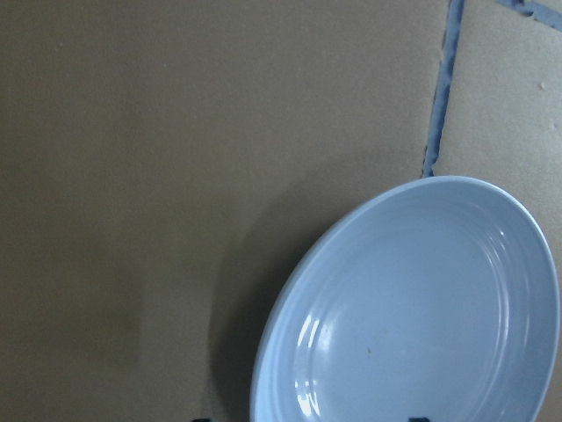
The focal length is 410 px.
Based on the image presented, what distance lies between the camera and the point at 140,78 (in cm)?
16.2

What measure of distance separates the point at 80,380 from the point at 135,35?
140mm

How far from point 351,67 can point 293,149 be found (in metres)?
0.050

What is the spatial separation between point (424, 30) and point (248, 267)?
15.3 centimetres

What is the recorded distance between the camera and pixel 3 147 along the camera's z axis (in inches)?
5.76

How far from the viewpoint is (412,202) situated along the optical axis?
0.202 metres

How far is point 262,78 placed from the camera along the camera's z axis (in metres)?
0.182

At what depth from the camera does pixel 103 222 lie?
0.534ft

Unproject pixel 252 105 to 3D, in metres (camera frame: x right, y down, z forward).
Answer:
(-0.013, -0.048, 0.182)

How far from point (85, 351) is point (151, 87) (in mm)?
110

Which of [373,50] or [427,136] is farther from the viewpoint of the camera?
[427,136]

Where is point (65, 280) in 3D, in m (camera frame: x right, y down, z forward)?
(-0.084, 0.026, 0.160)

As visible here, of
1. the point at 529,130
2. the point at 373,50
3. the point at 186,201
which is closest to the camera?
the point at 186,201

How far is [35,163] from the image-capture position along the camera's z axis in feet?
0.495

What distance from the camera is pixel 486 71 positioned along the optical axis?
9.23 inches

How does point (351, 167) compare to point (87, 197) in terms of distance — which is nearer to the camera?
point (87, 197)

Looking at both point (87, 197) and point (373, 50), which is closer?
point (87, 197)

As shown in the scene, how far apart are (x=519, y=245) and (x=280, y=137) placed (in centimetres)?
15.8

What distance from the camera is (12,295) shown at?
15.3 cm

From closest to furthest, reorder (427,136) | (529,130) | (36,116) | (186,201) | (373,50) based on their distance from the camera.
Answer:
(36,116)
(186,201)
(373,50)
(427,136)
(529,130)

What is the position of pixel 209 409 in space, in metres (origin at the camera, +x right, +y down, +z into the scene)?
(-0.034, 0.091, 0.190)

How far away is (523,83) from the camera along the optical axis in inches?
9.76

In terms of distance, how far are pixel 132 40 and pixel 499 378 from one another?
0.922ft
